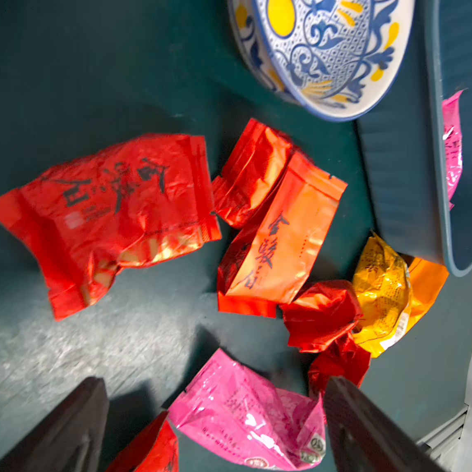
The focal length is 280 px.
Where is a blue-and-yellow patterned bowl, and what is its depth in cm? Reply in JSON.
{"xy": [323, 50], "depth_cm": 17.5}
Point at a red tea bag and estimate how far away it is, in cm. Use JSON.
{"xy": [118, 209], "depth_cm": 11.6}
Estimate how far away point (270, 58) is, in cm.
11.7
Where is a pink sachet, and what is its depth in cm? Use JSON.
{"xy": [255, 423], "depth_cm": 17.5}
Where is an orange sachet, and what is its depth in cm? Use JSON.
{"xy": [266, 265], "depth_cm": 16.5}
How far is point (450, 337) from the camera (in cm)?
45.1
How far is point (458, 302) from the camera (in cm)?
44.2
